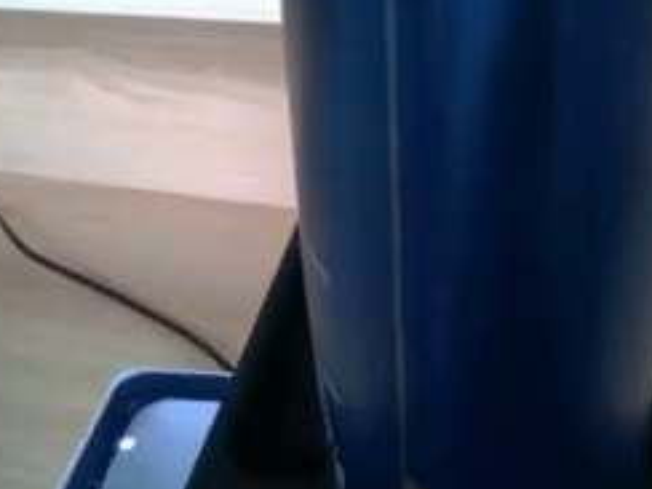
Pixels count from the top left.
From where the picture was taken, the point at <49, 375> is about 44.9 cm away.
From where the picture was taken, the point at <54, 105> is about 62.4 cm away.
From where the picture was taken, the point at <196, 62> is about 55.8 cm away.
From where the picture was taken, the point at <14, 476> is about 39.1 cm away.
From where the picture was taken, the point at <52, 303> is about 51.0 cm away.
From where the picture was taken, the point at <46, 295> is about 51.6 cm away.
